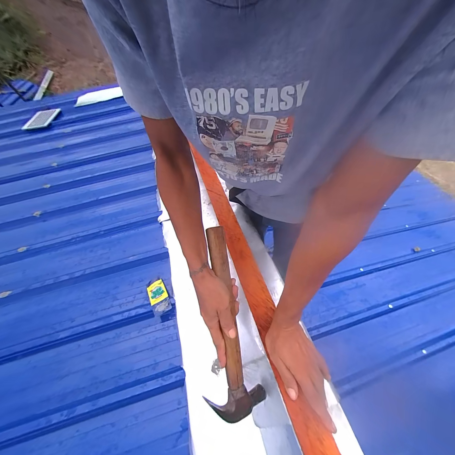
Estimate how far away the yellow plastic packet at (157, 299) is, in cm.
81.1
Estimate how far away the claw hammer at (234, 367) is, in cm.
38.4
